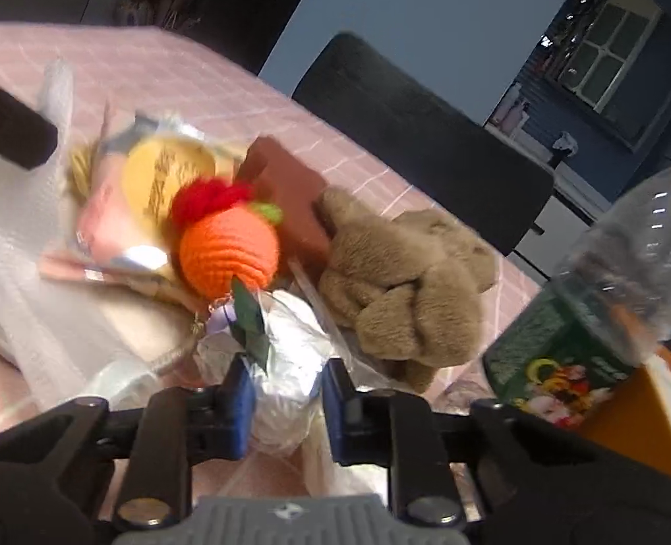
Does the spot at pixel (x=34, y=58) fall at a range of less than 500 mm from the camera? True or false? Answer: True.
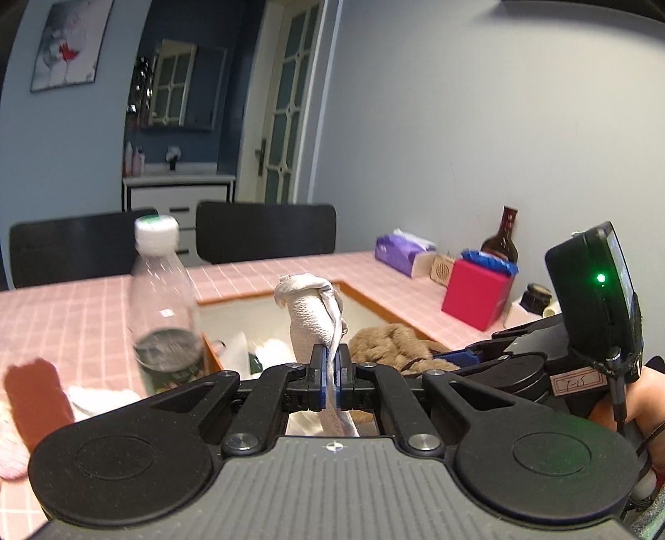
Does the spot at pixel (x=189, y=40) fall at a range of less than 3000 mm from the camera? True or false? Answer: True.
